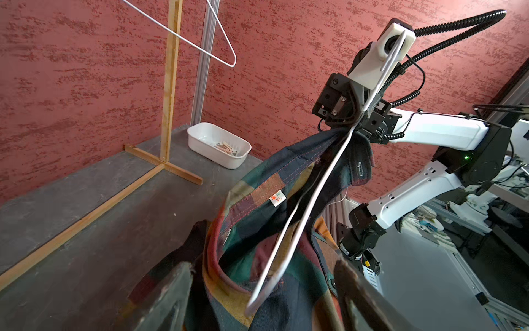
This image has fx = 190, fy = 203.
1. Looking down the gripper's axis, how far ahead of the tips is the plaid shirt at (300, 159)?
14.5 cm.
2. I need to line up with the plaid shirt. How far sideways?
Right 4.7 cm.
